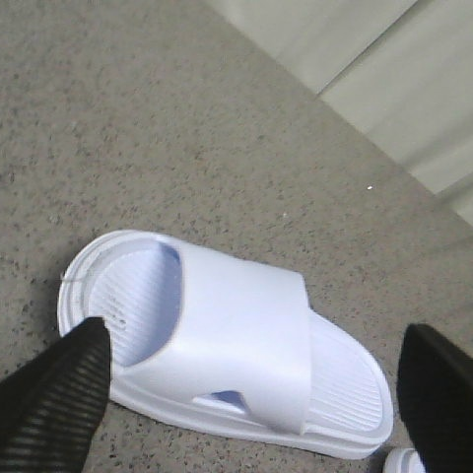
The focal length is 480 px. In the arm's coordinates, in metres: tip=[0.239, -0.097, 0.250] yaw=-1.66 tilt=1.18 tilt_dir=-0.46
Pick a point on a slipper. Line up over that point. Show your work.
Slipper: at (224, 352)
Going straight down, the gripper lands at: (20, 457)
Offset right in the picture ≈ 0.064 m
Offset up in the picture ≈ 0.049 m
Picture right, in the arm's axes = (cos(yaw), sin(yaw)) = (cos(-1.66), sin(-1.66)) = (-0.089, -0.996)
Picture up, in the arm's axes = (-sin(yaw), cos(yaw)) = (0.996, -0.089)
Move = offset right × picture right + offset up × picture up = 0.064 × (-0.089, -0.996) + 0.049 × (0.996, -0.089) = (0.043, -0.068) m
New position = tip + move = (0.239, -0.097) + (0.043, -0.068) = (0.282, -0.165) m
Length of the move = √(0.043² + (-0.068)²) = 0.080 m
Lined up to begin with (within 0.02 m)? 0.080 ≥ 0.02, so no
